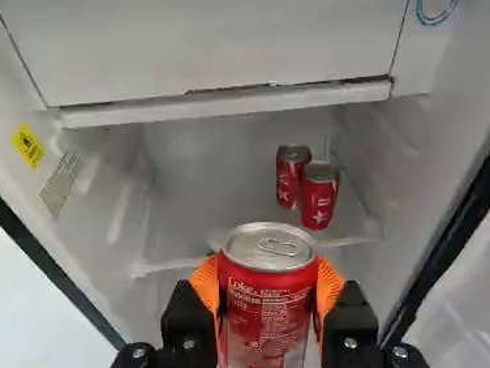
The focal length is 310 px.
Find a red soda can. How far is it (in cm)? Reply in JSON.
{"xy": [291, 157], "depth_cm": 49.1}
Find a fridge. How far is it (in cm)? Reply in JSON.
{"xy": [108, 85], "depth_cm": 26.8}
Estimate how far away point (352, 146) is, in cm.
56.0
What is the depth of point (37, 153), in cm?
27.3
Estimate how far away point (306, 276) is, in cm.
16.8
